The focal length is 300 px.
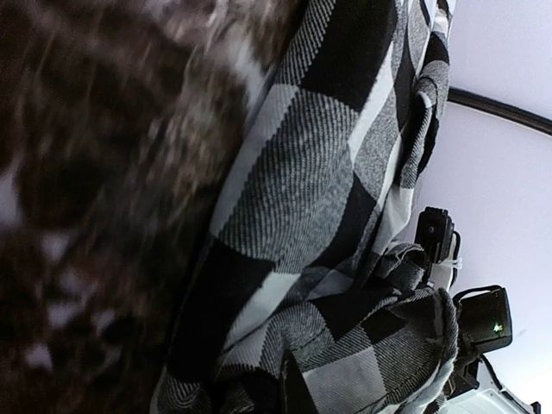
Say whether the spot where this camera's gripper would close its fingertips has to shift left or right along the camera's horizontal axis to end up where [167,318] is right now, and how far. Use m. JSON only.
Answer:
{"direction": "left", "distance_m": 0.027}

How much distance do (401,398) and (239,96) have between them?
0.386ft

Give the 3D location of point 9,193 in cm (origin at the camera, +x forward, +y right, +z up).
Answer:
(3.0, -3.6, 0.2)

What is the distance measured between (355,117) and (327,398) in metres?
0.089

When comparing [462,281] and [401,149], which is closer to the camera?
[401,149]

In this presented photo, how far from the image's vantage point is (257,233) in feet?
0.220

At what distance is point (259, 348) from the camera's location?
0.077 metres

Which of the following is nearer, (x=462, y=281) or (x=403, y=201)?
(x=403, y=201)

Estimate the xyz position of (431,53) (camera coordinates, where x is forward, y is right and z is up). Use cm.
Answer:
(13.9, 9.5, 9.0)

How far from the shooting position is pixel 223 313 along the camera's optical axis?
0.068 meters

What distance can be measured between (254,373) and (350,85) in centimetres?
7.9

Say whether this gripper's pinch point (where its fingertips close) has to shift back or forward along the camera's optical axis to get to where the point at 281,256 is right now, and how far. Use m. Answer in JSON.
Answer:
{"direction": "back", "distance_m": 0.021}

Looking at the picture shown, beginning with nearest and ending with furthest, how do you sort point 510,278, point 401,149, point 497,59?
point 401,149 → point 497,59 → point 510,278

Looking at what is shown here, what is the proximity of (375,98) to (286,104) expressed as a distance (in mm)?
28

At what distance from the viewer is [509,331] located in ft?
0.760

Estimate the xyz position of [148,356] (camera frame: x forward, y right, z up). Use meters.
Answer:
(0.064, -0.030, -0.037)

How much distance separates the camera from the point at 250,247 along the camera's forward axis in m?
0.067

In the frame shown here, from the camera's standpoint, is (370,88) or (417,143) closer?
(370,88)

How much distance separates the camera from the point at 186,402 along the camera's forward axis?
6.7cm

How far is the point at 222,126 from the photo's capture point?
0.061 meters

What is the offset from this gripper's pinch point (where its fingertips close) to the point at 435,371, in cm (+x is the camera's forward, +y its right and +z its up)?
(0.2, 6.5, -1.2)

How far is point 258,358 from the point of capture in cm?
7.4

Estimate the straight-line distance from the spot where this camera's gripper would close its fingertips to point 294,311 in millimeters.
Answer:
21

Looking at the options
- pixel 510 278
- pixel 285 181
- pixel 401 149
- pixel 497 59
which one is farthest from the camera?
pixel 510 278

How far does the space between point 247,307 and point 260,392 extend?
0.024 meters

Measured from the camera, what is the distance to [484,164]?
23.35 inches

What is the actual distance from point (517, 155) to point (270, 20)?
794 mm
